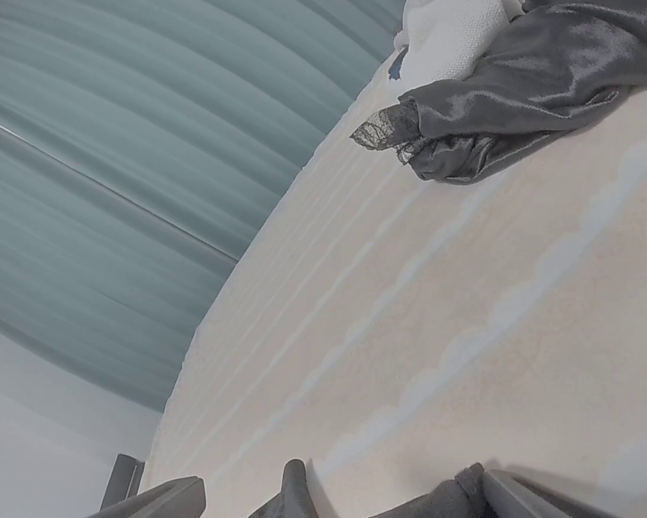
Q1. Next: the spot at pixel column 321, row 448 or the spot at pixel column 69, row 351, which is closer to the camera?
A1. the spot at pixel column 321, row 448

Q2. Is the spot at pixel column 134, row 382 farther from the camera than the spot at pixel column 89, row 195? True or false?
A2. true

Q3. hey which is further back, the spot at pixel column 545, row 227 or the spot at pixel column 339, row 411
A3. the spot at pixel column 339, row 411

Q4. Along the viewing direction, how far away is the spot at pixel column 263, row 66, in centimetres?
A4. 132 centimetres

